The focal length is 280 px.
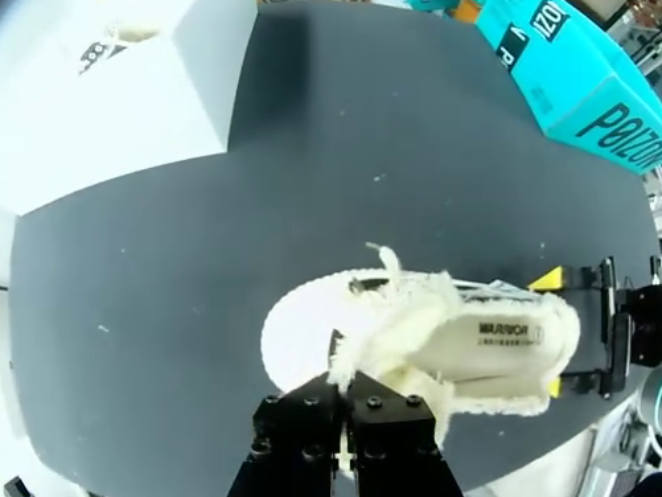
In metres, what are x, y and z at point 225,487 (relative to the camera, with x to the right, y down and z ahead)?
(-0.100, 0.211, 0.170)

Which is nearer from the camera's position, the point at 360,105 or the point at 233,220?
the point at 233,220

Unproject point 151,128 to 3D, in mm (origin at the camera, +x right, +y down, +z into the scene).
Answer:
(-142, -98, 174)

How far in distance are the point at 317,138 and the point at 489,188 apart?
0.179 m

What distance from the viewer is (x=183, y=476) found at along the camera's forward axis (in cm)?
16.9

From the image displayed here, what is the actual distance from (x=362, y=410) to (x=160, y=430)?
0.228m

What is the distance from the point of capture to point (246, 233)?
22.7 cm

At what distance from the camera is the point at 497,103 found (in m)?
0.287

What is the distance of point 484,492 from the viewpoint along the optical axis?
17.3cm

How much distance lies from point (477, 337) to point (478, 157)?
191 mm

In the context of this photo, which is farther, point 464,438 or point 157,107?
point 464,438

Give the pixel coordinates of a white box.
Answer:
(138,68)

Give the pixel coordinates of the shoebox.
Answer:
(572, 68)

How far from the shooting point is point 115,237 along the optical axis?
221mm

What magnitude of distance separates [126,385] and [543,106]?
0.587m

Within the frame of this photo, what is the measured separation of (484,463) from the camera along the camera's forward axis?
0.598ft

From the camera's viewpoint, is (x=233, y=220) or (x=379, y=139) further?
(x=379, y=139)

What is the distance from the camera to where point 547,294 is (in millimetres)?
183

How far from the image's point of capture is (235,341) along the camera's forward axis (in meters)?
0.205
